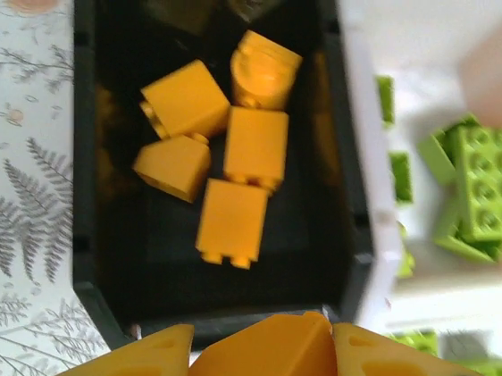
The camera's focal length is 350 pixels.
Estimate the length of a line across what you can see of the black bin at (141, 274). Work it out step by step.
Physical size ≈ 11.8 cm
Opposite edges: (74, 174), (361, 174)
Apparent size = 361 − 74 = 287 px
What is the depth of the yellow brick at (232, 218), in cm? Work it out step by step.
Physical size ≈ 3.9 cm
Opposite edges: (226, 256), (239, 184)
Apparent size = √((239 − 226)² + (256 − 184)²) = 73 px
Depth = focal length × physical size ÷ apparent size = 350 × 3.9 ÷ 73 = 18.7 cm
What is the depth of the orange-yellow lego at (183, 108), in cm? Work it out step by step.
Physical size ≈ 4.4 cm
Opposite edges: (152, 125), (219, 89)
Apparent size = √((219 − 152)² + (125 − 89)²) = 76 px
Depth = focal length × physical size ÷ apparent size = 350 × 4.4 ÷ 76 = 20.3 cm
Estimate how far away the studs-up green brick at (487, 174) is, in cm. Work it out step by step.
Physical size ≈ 6.3 cm
Opposite edges: (482, 127), (496, 238)
Apparent size = √((496 − 482)² + (238 − 127)²) = 112 px
Depth = focal length × physical size ÷ apparent size = 350 × 6.3 ÷ 112 = 19.7 cm
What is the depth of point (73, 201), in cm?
13.9
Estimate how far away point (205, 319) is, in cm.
16.5
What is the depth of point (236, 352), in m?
0.087
